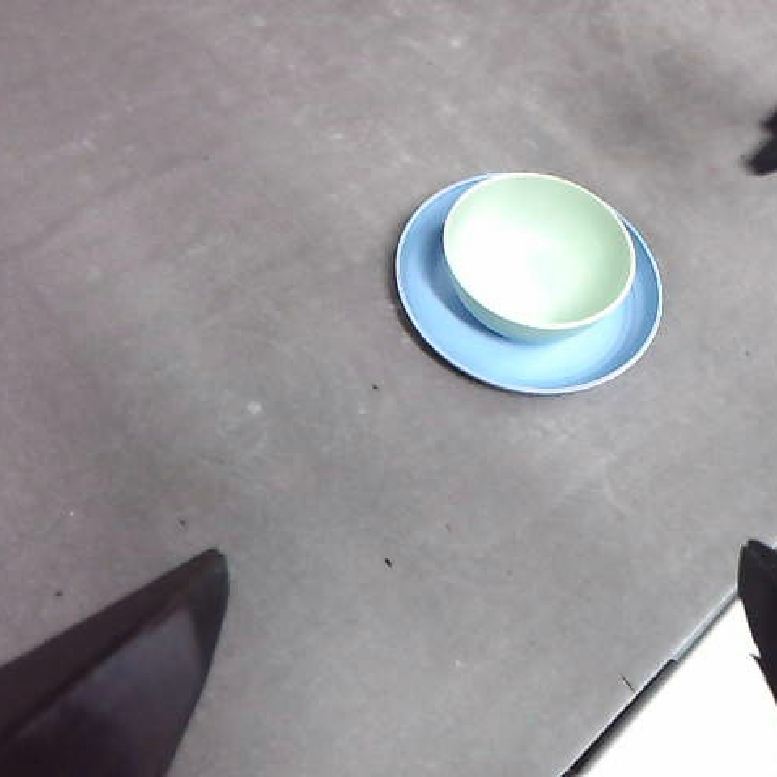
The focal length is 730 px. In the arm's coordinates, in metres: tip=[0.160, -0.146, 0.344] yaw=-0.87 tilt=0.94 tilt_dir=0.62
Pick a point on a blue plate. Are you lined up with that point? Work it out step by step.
Blue plate: pixel (577, 363)
Spot straight below the gripper: (423, 775)
Offset right in the picture ≈ 0.099 m
Offset up in the picture ≈ 0.261 m
Picture right, in the arm's axes = (cos(yaw), sin(yaw)) = (cos(-0.87), sin(-0.87)) = (0.645, -0.764)
Picture up, in the arm's axes = (-sin(yaw), cos(yaw)) = (0.764, 0.645)
Move = offset right × picture right + offset up × picture up = 0.099 × (0.645, -0.764) + 0.261 × (0.764, 0.645) = (0.263, 0.093) m
Target = tip + move = (0.160, -0.146) + (0.263, 0.093) = (0.423, -0.053) m
Length of the move = √(0.263² + 0.093²) = 0.279 m
Lined up (within 0.02 m)? 0.279 ≥ 0.02, so no
